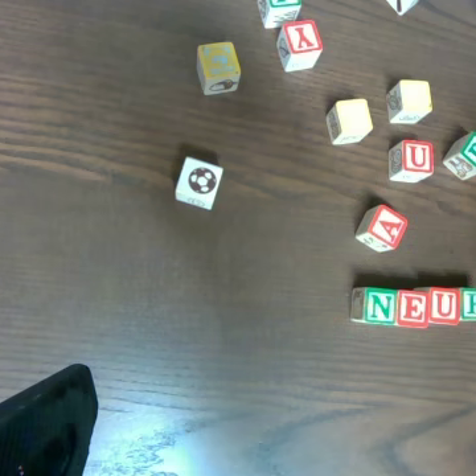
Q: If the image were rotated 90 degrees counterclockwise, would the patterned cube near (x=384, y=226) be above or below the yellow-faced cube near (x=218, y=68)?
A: above
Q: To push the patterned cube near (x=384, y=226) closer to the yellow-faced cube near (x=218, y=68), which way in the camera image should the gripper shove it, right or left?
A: left
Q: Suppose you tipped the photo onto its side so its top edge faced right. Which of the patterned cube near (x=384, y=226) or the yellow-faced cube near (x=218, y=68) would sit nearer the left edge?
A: the patterned cube
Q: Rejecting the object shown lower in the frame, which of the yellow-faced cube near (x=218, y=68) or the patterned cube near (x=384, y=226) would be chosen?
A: the yellow-faced cube
